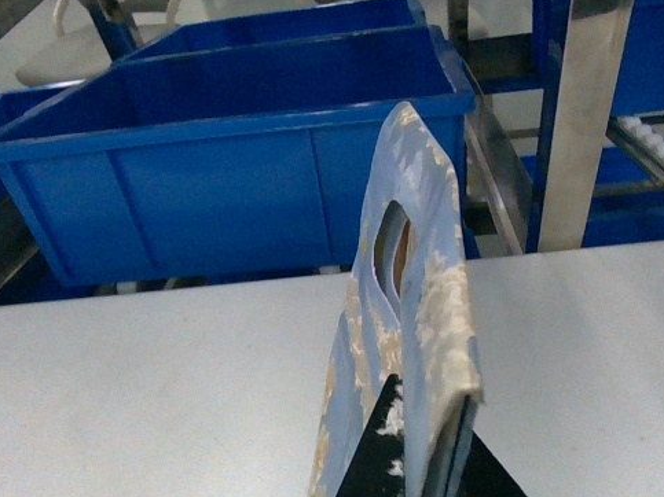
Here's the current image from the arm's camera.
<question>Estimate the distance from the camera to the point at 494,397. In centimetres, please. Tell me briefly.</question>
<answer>Looks like 37.2 centimeters.</answer>
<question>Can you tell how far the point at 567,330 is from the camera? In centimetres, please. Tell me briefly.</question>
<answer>40.0 centimeters from the camera.</answer>
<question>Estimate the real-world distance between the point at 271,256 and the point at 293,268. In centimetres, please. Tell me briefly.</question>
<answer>My estimate is 2.6 centimeters.</answer>
